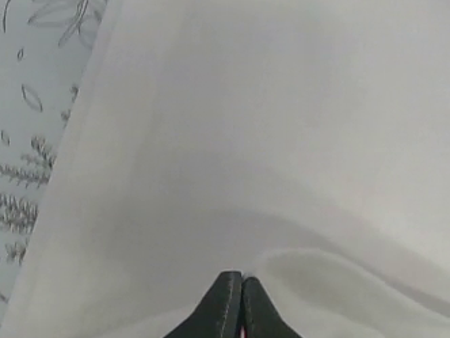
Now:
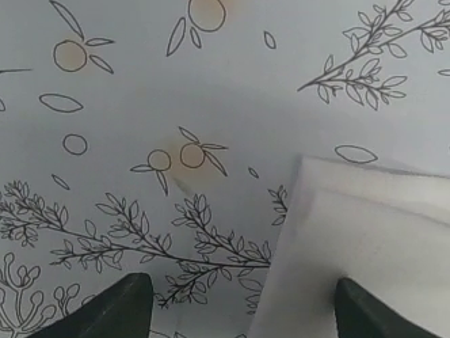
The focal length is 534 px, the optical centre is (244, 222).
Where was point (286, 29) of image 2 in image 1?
out of view
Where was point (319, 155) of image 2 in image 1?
out of view
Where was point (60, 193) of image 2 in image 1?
out of view
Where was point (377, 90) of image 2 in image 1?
out of view
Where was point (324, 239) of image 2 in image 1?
out of view
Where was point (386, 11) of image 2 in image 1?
out of view
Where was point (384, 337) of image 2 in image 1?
on the gripper
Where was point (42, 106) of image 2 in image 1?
out of view
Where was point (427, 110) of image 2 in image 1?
out of view
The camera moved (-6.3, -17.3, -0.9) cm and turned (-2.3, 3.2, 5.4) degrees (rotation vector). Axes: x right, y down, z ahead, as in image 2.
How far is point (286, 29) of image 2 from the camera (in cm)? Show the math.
In image 1: out of view, so can't triangulate
Depth by eye ≈ 13.4 cm
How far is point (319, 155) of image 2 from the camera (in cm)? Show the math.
In image 1: out of view, so can't triangulate
Depth by eye ≈ 14.2 cm
